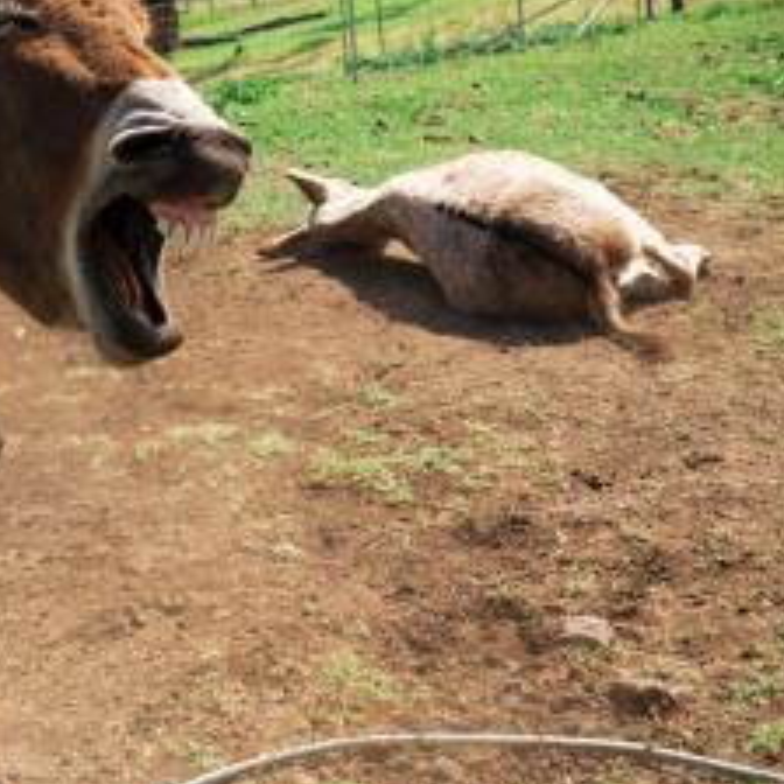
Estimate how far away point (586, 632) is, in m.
3.828
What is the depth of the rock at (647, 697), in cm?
352.3
